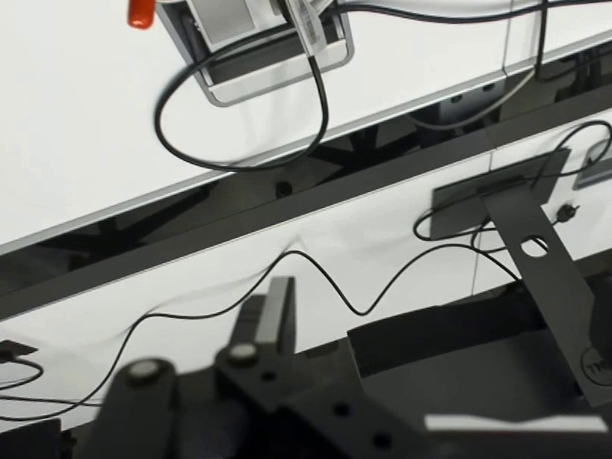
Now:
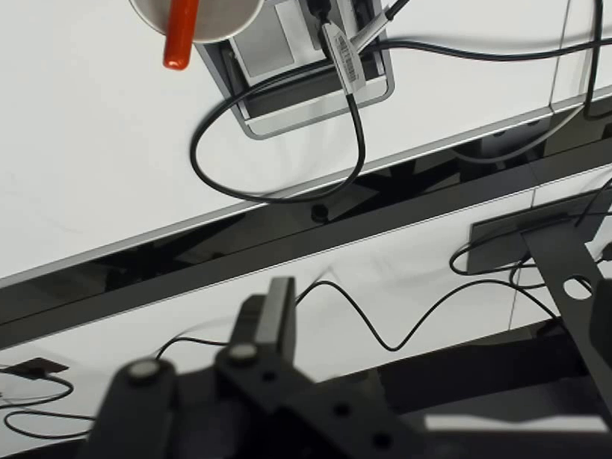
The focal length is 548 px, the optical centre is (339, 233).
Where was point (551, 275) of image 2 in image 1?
[510, 236]
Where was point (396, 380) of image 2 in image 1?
[363, 342]
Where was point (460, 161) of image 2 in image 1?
[420, 128]
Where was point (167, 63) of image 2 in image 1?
[131, 22]
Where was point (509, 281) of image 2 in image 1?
[470, 244]
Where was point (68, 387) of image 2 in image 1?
[38, 370]
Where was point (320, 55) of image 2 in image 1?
[280, 20]
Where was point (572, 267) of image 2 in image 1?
[529, 229]
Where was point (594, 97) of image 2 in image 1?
[544, 59]
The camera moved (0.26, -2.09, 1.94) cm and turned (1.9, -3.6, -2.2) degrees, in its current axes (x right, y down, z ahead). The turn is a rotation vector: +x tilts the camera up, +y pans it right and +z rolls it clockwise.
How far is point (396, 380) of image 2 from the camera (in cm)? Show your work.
Same point in image 1: (363, 342)
Lens distortion: small
Without the rotation = (363, 342) rotated by (-1.9, 3.6, 2.2) degrees = (393, 363)
Disparity in y = 363 − 380 = -17 px
Pixels from centre = 363 − 233 = 130 px
Depth = (focal length × move down − pixels from centre × move ahead) ÷ disparity = (548 × (-2.09) − 130 × 1.94) ÷ (-17) = (-1145.32 − 252.2) ÷ (-17) = -1397.52 ÷ (-17) = 82.2 cm
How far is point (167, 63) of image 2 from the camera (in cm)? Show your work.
Same point in image 1: (131, 22)
Lens distortion: small
Without the rotation = (131, 22) rotated by (-1.9, 3.6, 2.2) degrees = (179, 40)
Disparity in y = 40 − 63 = -23 px
Pixels from centre = 40 − 233 = -193 px
Depth = (focal length × move down − pixels from centre × move ahead) ÷ disparity = (548 × (-2.09) − (-193) × 1.94) ÷ (-23) = (-1145.32 − (-374.42)) ÷ (-23) = -770.9 ÷ (-23) = 33.5 cm
